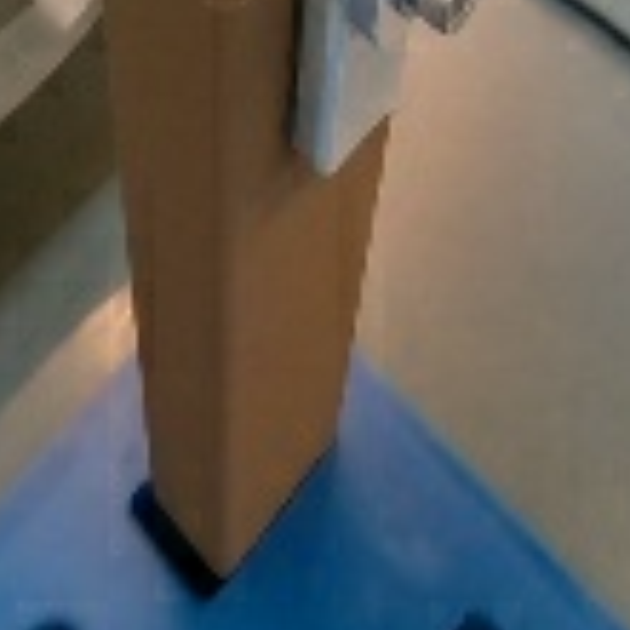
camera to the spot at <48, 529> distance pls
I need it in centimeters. About 24.0 centimeters.
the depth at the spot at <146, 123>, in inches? Depth: 5.8 inches.
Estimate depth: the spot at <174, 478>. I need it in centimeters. About 22.3 centimeters.
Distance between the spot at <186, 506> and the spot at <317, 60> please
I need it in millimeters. 116 millimeters or so.
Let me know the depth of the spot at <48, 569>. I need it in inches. Estimated at 9.3 inches.
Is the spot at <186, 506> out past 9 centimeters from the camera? yes
